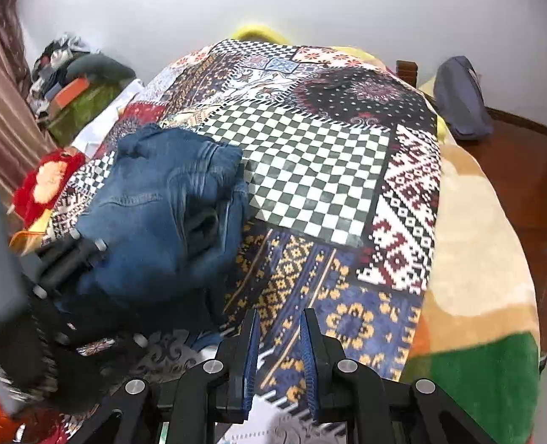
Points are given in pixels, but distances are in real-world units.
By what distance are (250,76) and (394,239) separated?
52.0 centimetres

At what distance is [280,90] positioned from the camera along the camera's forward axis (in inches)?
16.64

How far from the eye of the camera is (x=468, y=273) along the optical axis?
0.626 ft

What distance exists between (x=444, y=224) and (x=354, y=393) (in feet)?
0.769

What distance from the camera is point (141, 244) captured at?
6.66 inches

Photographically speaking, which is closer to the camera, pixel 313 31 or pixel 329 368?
pixel 329 368

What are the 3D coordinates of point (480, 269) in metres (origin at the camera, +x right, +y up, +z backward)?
(0.200, -0.040, -0.189)

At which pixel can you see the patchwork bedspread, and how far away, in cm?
[320,167], 32.3 cm

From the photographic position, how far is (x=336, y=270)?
24.3 cm

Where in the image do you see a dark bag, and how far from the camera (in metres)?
(461,99), 0.962 metres

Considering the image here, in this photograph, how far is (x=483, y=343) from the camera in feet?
0.476

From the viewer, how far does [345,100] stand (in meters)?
0.405

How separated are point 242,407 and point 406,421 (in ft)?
0.162

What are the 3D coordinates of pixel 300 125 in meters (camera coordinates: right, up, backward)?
(0.040, 0.149, -0.378)

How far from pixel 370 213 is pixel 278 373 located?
18.5cm

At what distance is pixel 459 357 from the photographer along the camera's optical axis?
0.487 ft

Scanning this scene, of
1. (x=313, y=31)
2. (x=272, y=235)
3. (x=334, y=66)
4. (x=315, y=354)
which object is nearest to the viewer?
(x=315, y=354)

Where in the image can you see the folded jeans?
[168,213]

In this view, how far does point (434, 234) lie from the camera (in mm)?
225

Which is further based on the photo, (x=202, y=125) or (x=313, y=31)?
(x=313, y=31)
